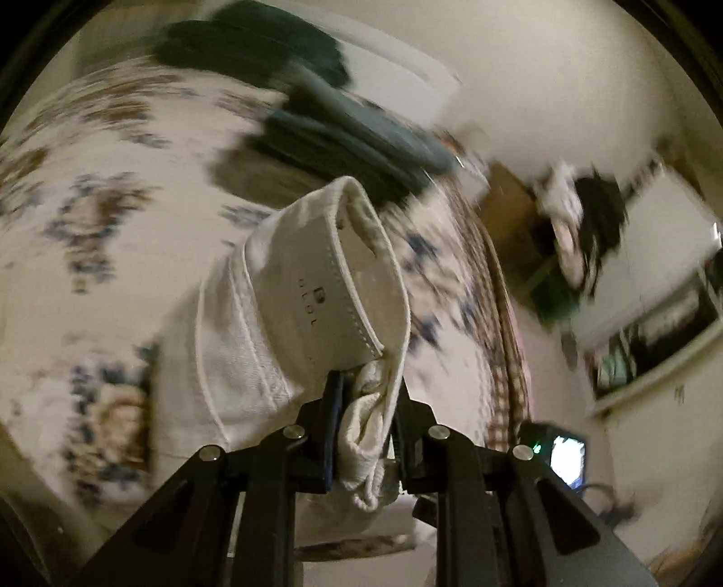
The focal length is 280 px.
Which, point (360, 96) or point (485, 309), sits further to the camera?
point (360, 96)

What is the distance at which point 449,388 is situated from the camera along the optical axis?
15.57 inches

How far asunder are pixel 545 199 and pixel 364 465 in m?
1.974

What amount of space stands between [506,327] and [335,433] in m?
0.573

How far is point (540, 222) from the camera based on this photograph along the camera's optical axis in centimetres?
169.7

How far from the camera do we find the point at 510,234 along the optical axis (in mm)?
1856

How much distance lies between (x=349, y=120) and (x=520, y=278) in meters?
2.143

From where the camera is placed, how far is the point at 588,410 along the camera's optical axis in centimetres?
165.4

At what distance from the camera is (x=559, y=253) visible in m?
1.397

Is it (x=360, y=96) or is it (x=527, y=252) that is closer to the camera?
(x=360, y=96)

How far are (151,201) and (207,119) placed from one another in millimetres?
364

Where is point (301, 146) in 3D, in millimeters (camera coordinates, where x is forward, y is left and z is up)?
(367, 98, 246)

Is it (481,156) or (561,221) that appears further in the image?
(481,156)

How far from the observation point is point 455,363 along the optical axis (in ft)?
1.410

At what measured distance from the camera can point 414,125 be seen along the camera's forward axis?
146.0 cm

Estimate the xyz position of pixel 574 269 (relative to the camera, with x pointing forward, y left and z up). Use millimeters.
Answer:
(1380, -1349, 233)

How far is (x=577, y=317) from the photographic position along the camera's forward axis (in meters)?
2.029
